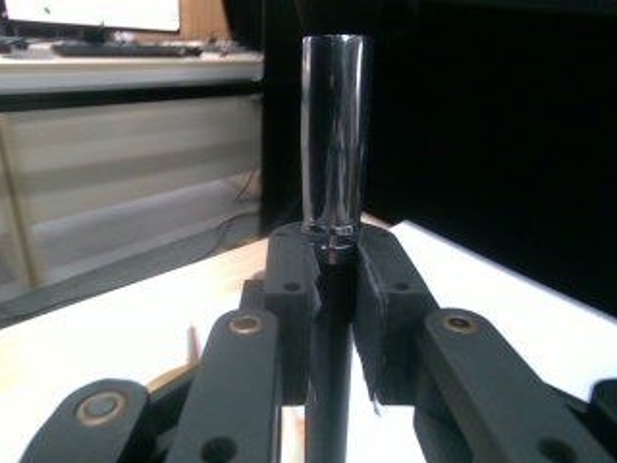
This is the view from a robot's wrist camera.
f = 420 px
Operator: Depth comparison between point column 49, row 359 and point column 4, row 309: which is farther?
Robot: point column 4, row 309
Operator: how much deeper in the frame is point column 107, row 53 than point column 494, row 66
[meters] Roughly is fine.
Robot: 0.44
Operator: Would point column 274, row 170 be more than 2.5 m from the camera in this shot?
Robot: No.
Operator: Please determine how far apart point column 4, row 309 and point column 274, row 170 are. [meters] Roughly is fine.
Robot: 1.01
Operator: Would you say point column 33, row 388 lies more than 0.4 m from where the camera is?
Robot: No.
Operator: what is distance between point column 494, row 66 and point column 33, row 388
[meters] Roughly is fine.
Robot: 0.99
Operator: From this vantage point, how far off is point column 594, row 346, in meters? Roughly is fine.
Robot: 0.44
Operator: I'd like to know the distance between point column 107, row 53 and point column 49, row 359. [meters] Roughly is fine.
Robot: 1.31
